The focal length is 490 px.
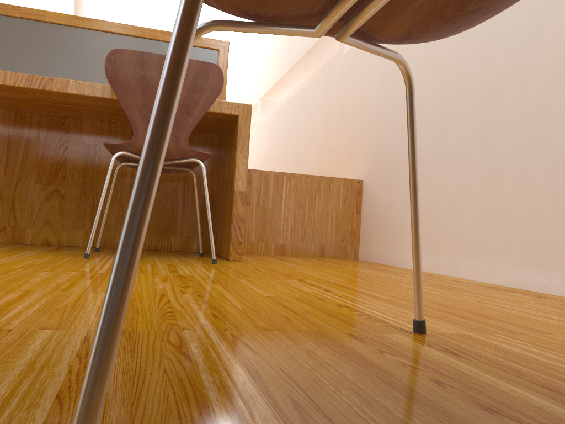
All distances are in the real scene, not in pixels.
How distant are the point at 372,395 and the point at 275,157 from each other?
3.98m

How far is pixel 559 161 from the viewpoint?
135 cm

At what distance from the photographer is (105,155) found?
85.3 inches

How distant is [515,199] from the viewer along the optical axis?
1503 millimetres

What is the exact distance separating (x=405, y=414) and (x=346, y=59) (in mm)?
2750

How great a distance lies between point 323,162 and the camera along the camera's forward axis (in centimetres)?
315

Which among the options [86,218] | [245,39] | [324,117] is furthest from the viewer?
[245,39]

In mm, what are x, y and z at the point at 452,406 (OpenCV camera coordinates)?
(135, 154, 388)

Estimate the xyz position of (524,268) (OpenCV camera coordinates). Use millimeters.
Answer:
(715, 167, 1446)

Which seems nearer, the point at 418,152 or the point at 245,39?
the point at 418,152

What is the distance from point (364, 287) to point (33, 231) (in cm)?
153

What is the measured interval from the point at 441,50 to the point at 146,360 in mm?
1843

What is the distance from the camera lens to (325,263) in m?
2.10

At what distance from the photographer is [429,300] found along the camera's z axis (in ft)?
3.43

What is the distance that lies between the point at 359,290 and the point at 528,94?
849 mm

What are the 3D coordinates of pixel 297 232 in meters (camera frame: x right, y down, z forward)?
(0.07, 0.10, 2.45)

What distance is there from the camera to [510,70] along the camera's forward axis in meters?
1.56

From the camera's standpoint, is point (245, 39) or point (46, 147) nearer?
point (46, 147)

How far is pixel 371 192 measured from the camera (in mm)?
2456

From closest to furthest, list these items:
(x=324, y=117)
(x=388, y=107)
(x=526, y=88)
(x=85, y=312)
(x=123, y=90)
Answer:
(x=85, y=312) < (x=526, y=88) < (x=123, y=90) < (x=388, y=107) < (x=324, y=117)

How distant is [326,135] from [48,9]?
6959 mm

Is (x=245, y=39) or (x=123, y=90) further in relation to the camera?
(x=245, y=39)

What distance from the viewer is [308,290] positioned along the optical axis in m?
1.09
